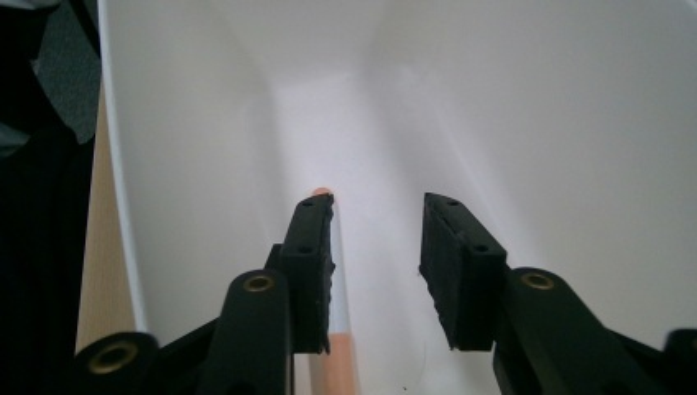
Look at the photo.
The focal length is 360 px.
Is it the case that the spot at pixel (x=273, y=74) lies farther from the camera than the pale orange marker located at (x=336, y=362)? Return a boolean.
true

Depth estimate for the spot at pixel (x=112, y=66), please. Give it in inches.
around 3.9 in

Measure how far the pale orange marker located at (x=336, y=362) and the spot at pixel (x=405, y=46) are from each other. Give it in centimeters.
around 22.0 cm

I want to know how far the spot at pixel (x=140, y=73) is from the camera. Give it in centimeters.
around 12.1 cm

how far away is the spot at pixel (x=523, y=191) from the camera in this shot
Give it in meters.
around 0.219 m

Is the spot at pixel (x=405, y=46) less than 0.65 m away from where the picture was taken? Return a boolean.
true

